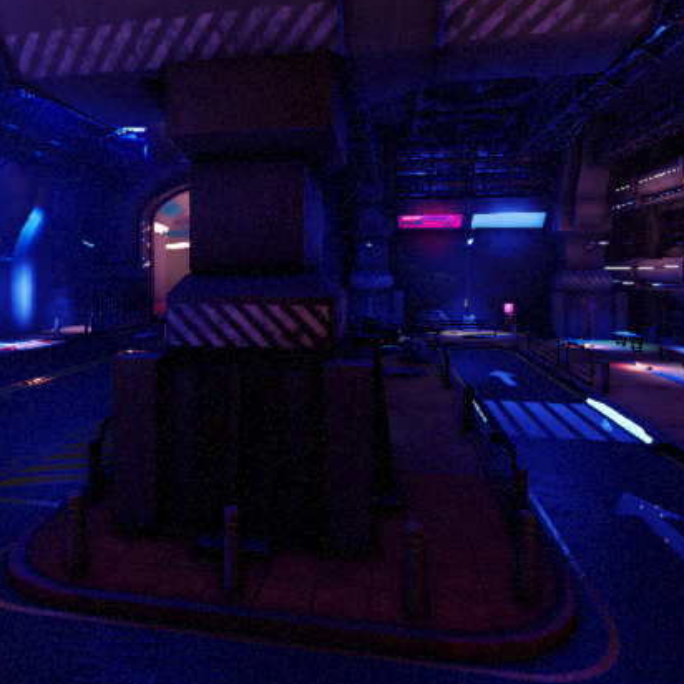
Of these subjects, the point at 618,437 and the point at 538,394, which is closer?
the point at 618,437

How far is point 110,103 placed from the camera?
9.68 meters

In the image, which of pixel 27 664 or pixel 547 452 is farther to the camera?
pixel 547 452

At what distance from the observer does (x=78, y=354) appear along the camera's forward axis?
26.1m

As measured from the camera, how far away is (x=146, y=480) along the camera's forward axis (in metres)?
8.28

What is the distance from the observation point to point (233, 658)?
247 inches

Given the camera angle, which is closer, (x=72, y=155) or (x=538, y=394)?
(x=538, y=394)

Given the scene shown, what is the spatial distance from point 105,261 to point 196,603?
36.4 meters

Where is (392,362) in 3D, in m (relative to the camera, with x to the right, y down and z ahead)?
(2.12, 0.70, 24.07)

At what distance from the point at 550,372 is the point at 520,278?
586 inches

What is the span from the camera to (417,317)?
1416 inches

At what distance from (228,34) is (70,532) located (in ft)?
24.5

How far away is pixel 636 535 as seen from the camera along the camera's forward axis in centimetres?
955

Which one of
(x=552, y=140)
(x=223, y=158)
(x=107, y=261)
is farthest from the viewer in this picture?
(x=107, y=261)

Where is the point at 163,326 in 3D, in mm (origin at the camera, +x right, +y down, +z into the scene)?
(-13737, -1421, 39649)

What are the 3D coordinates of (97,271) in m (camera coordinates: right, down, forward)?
(-18.40, -5.43, 37.81)

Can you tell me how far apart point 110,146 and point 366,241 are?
17.7 meters

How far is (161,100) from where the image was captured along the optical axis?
8.62 m

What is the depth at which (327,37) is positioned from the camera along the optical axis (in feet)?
24.5

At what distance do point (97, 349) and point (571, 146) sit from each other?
29.1 m

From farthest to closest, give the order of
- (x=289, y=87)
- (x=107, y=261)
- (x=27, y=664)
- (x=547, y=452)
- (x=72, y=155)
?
(x=107, y=261), (x=72, y=155), (x=547, y=452), (x=289, y=87), (x=27, y=664)

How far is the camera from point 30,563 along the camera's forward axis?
746 centimetres

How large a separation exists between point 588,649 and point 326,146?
7545 millimetres
